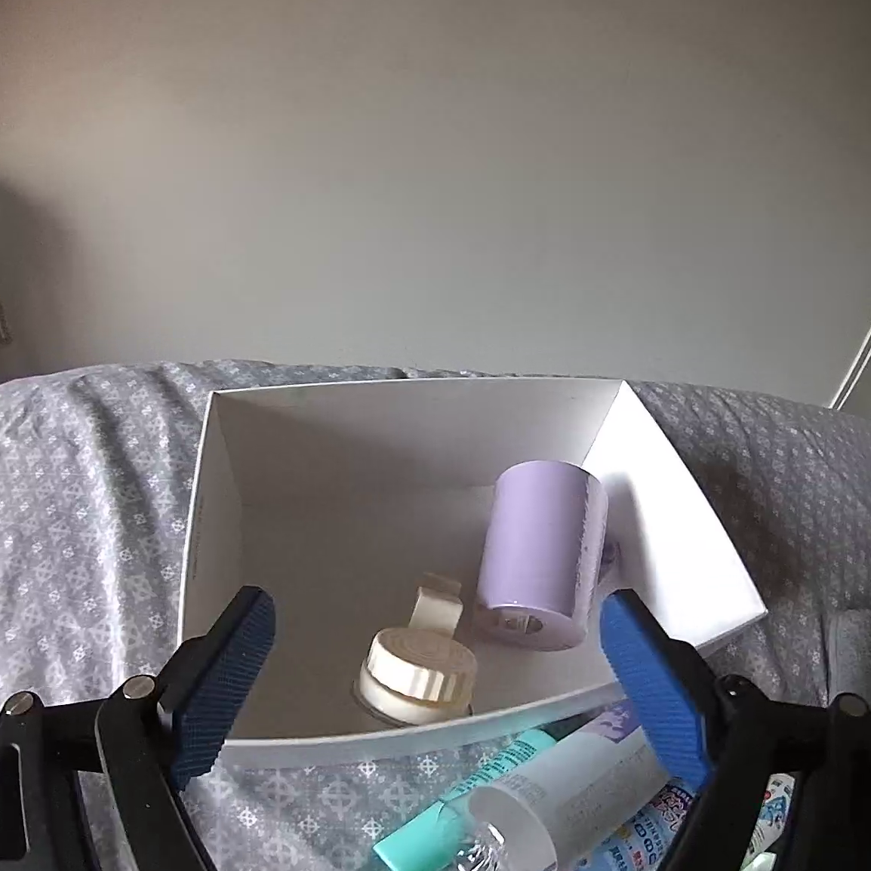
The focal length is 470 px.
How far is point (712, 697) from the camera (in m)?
0.068
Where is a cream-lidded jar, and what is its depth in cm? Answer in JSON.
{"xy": [417, 678], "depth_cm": 20.0}
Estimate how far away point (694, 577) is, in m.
0.255
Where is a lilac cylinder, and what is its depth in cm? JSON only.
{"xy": [541, 546], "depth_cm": 27.1}
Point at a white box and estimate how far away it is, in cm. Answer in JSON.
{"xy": [666, 493], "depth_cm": 28.2}
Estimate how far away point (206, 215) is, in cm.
77.6
